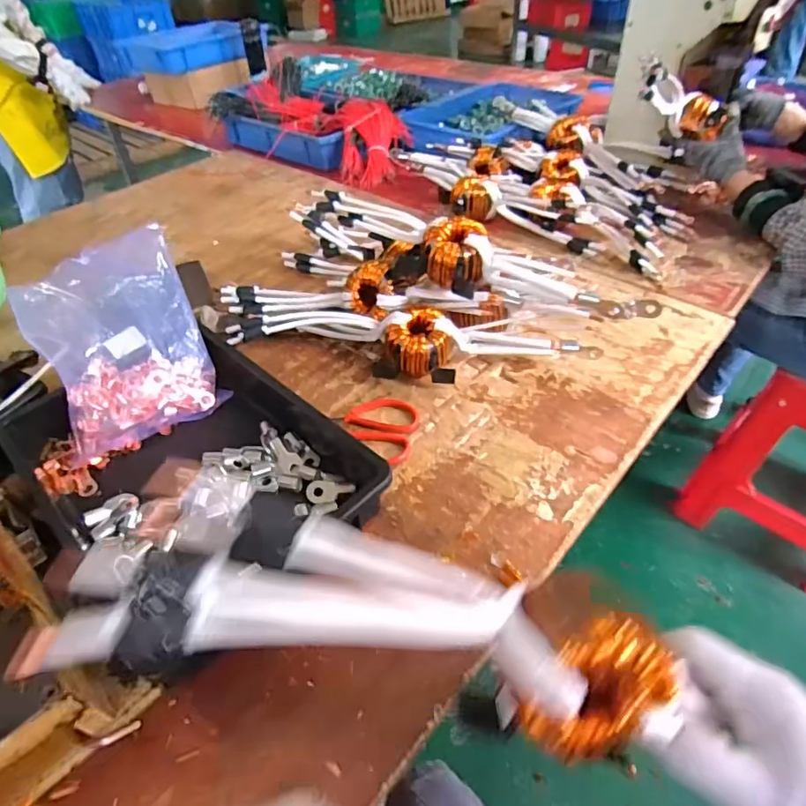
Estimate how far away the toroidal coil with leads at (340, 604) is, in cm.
25.8
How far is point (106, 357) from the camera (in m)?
0.550
